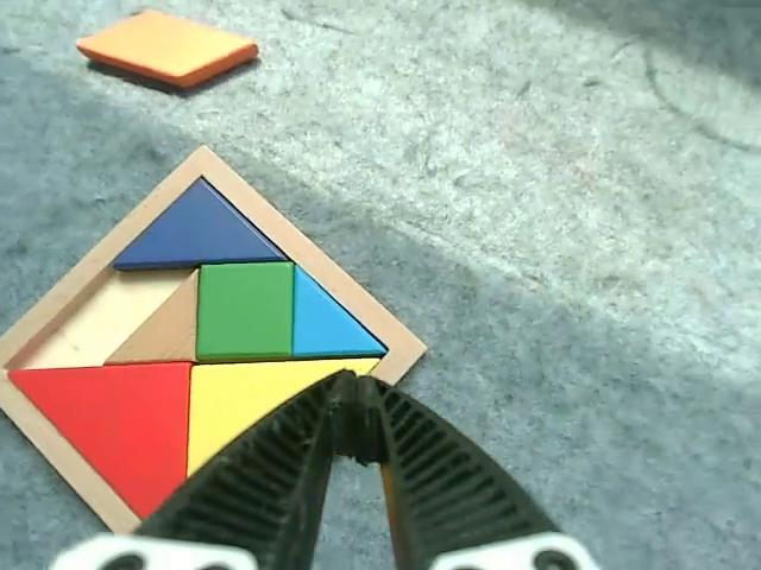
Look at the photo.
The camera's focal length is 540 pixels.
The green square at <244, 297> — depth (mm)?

That's 198 mm.

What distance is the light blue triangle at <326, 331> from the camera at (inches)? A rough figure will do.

I'd say 8 in.

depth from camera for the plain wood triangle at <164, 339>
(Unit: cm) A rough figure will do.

Somewhere near 20 cm.

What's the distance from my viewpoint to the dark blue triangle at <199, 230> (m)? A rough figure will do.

I'd say 0.20 m.

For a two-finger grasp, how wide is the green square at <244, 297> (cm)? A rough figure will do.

Maybe 4 cm.

